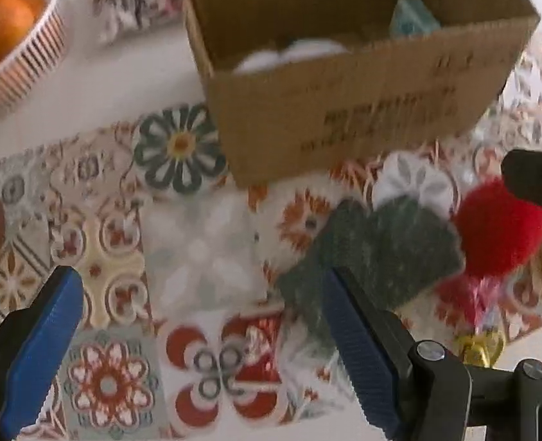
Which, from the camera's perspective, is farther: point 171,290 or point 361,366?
point 171,290

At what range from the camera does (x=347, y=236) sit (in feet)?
0.950

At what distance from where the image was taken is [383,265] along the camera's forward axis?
277mm

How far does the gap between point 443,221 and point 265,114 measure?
151mm

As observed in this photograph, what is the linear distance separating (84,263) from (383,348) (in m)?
0.301

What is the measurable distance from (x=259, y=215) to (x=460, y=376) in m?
0.261

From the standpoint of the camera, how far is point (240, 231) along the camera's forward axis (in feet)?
1.061

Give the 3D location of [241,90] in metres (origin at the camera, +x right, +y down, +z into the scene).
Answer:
(-0.015, -0.068, 0.198)

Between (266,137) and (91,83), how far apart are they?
24.9 cm

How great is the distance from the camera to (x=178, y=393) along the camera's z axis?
284mm

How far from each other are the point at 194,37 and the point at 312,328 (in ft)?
0.678

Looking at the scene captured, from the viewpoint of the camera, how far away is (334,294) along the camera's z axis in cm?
11.3

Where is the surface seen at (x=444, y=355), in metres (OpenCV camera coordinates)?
(0.040, 0.031, 0.080)

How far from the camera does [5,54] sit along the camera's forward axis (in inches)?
12.17

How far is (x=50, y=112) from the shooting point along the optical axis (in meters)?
0.372

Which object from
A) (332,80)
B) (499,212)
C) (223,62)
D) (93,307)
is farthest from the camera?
(223,62)

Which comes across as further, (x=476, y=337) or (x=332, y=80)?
(x=476, y=337)

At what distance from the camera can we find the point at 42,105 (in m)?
0.376

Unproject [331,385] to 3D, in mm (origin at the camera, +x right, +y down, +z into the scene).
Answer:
(50, 126, 283)

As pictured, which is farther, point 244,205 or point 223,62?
point 223,62

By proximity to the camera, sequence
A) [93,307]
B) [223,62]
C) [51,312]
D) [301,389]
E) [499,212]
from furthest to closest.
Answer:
[223,62], [93,307], [301,389], [499,212], [51,312]

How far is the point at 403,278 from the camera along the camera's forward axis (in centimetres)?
26.9

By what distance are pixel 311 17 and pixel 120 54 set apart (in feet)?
0.708
